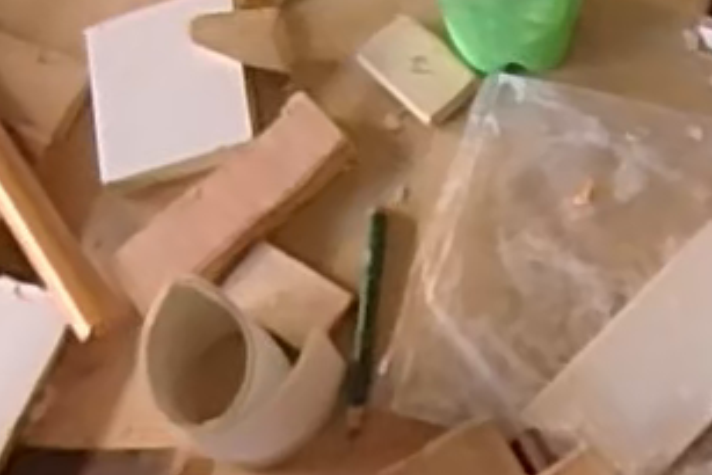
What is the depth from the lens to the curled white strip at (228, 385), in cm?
48.1
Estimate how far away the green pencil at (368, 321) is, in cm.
51.6
